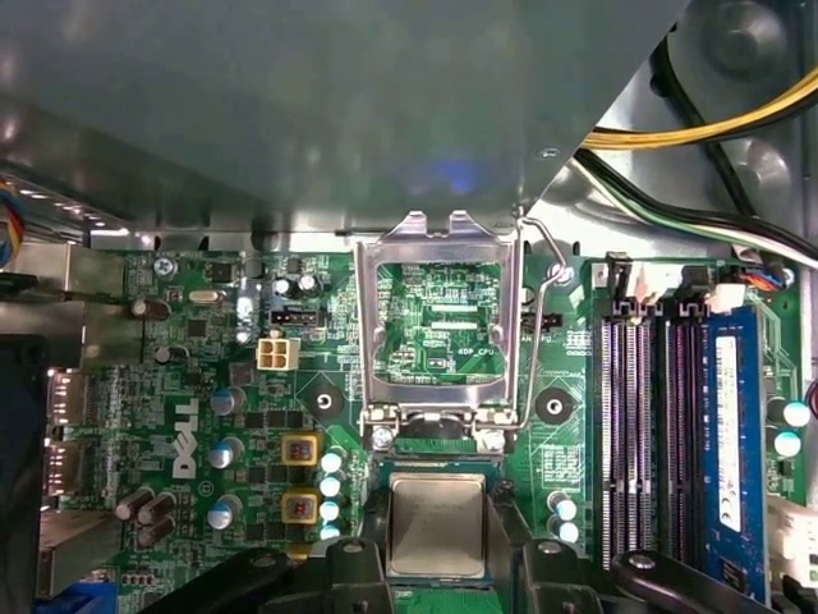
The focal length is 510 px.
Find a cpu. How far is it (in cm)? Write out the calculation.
Pixel: (437, 528)
Edges: (436, 578), (438, 473)
Span in the image = sqrt((438 - 436)^2 + (578 - 473)^2) = 105 px
True span ≈ 3.2 cm
Depth = focal length * true span / span in the image = 510 * 3.2 / 105 = 15.5 cm
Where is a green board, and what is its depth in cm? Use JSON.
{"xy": [193, 383], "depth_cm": 16.9}
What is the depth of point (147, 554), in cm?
16.5
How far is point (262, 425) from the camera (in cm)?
16.6
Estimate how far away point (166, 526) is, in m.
0.163
